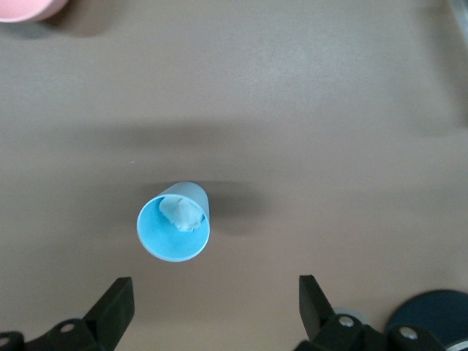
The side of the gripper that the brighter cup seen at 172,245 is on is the left.
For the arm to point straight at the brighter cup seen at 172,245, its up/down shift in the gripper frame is 3.8 centimeters down.
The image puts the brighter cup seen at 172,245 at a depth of 32.6 centimeters.
